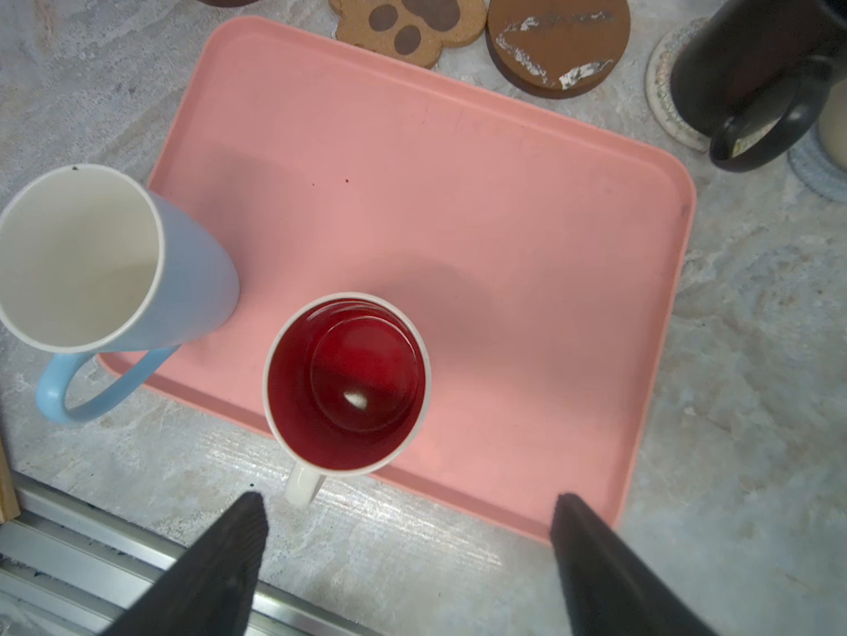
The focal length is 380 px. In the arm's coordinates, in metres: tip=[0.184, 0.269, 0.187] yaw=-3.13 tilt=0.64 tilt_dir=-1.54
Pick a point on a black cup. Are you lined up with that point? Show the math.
Black cup: pixel (814, 17)
Going straight down, the gripper lands at: (418, 445)
Error right in the picture ≈ 0.201 m
Error up in the picture ≈ 0.201 m
Picture right, in the arm's axes = (cos(yaw), sin(yaw)) = (cos(-3.13), sin(-3.13)) = (-1.000, -0.012)
Picture up, in the arm's axes = (-sin(yaw), cos(yaw)) = (0.012, -1.000)
Move = error right × picture right + error up × picture up = 0.201 × (-1.000, -0.012) + 0.201 × (0.012, -1.000) = (-0.199, -0.203) m
New position = tip + move = (0.184, 0.269) + (-0.199, -0.203) = (-0.015, 0.066) m
Distance to move = √((-0.199)² + (-0.203)²) = 0.284 m
Lined up (within 0.02 m)? 0.284 ≥ 0.02, so no
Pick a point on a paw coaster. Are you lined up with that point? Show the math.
Paw coaster: pixel (409, 8)
Going straight down, the gripper lands at: (418, 445)
Error right in the picture ≈ -0.011 m
Error up in the picture ≈ 0.315 m
Picture right, in the arm's axes = (cos(yaw), sin(yaw)) = (cos(-3.13), sin(-3.13)) = (-1.000, -0.012)
Picture up, in the arm's axes = (-sin(yaw), cos(yaw)) = (0.012, -1.000)
Move = error right × picture right + error up × picture up = -0.011 × (-1.000, -0.012) + 0.315 × (0.012, -1.000) = (0.015, -0.315) m
New position = tip + move = (0.184, 0.269) + (0.015, -0.315) = (0.199, -0.046) m
Distance to move = √(0.015² + (-0.315)²) = 0.315 m
Lined up (within 0.02 m)? 0.315 ≥ 0.02, so no
